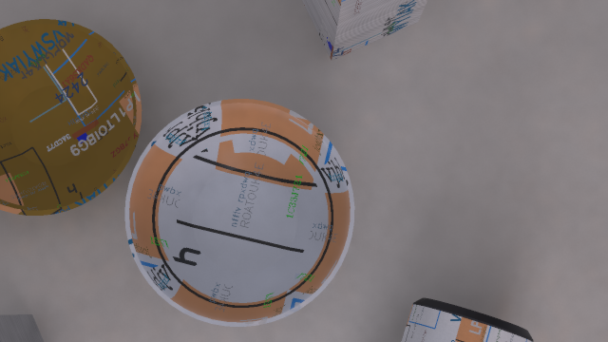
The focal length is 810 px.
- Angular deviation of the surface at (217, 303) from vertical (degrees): 32 degrees
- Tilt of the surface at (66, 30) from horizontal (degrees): 51 degrees
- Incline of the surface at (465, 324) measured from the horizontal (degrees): 17 degrees
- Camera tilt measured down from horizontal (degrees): 80 degrees
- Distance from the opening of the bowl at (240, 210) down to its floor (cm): 4.9 cm
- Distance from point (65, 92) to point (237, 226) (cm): 13.2 cm
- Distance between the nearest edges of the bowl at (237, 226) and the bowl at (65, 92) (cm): 1.6 cm
